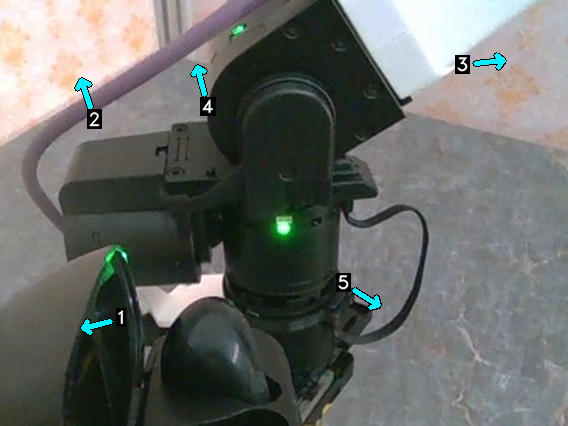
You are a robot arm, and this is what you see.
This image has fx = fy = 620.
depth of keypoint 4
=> Depth: 0.874 m.
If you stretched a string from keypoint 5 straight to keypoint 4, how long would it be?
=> About 0.503 m apart.
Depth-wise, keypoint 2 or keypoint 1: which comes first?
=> Keypoint 1 is the nearer one.
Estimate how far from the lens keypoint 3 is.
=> Roughly 0.738 m.
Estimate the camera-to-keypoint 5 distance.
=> 0.506 m, roughly.
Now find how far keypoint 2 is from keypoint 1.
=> Roughly 0.806 m in a straight line.
